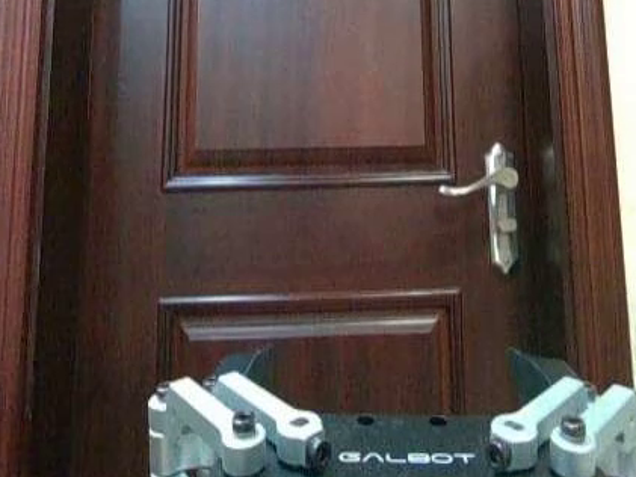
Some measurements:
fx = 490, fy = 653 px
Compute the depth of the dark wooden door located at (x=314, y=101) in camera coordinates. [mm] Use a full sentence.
The camera is separated from the dark wooden door located at (x=314, y=101) by 728 millimeters.
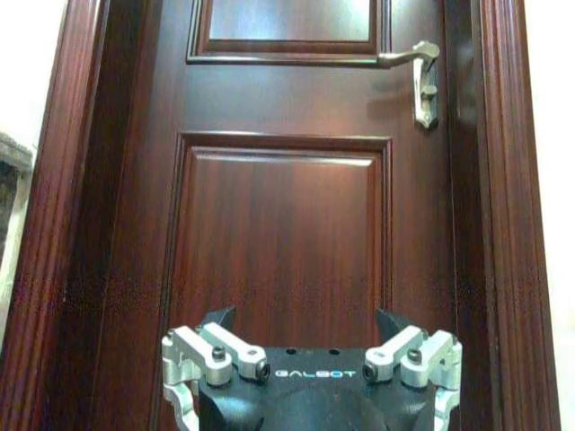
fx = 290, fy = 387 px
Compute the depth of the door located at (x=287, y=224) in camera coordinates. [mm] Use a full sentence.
The camera is separated from the door located at (x=287, y=224) by 556 millimeters.
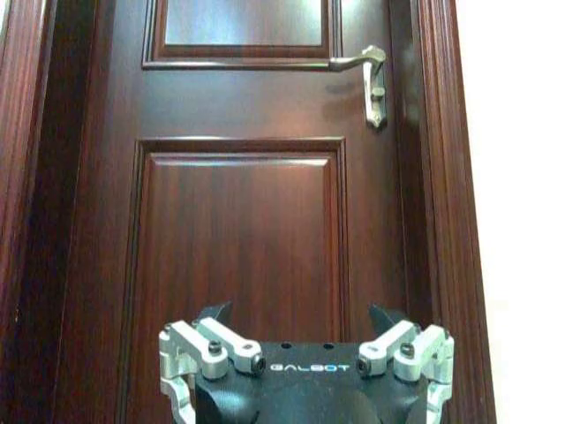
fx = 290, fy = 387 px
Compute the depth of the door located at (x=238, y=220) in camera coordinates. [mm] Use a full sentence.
The camera is separated from the door located at (x=238, y=220) by 564 millimeters.
